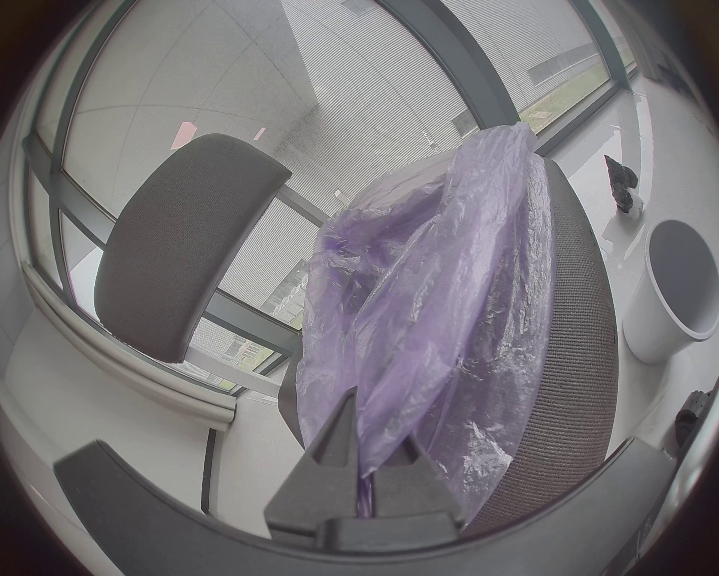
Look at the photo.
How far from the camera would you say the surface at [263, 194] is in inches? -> 11.8 inches
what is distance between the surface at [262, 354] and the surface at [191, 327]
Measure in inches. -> 49.5 inches
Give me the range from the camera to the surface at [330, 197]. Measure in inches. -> 28.2 inches
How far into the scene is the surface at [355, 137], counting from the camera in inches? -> 22.8 inches
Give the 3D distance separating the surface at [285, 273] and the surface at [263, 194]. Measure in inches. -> 25.5 inches
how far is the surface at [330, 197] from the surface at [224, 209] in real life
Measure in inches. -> 20.6 inches
